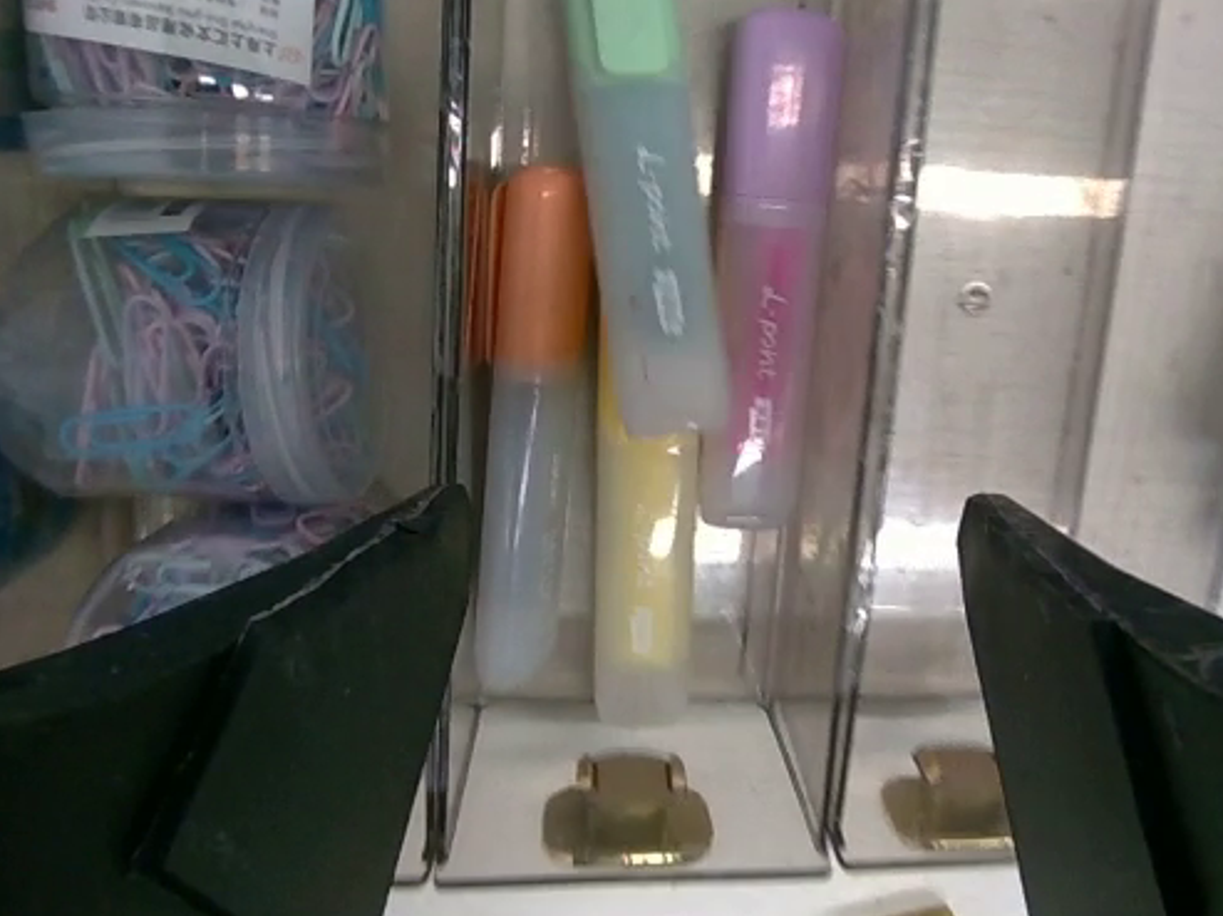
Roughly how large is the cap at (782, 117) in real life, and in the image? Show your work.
True size ≈ 4.0 cm
Edges: (776, 201), (791, 11)
Size in pixels = √((791 − 776)² + (201 − 11)²) = 191 px
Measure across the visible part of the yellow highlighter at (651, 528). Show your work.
True size ≈ 2.3 cm
Edges: (595, 528), (692, 529)
Size in pixels = √((692 − 595)² + (529 − 528)²) = 97 px
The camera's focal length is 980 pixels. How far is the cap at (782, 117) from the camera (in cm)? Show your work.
Depth = focal length × true size ÷ size in pixels = 980 × 4.0 ÷ 191 = 20.5 cm
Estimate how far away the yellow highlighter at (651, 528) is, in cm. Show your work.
Depth = focal length × true size ÷ size in pixels = 980 × 2.3 ÷ 97 = 23.2 cm
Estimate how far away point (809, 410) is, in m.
0.22
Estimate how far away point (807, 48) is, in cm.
20.5
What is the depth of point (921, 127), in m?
0.17
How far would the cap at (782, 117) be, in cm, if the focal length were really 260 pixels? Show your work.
Depth = focal length × true size ÷ size in pixels = 260 × 4.0 ÷ 191 = 5.4 cm
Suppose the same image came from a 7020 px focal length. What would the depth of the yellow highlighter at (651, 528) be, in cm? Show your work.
Depth = focal length × true size ÷ size in pixels = 7020 × 2.3 ÷ 97 = 166.5 cm
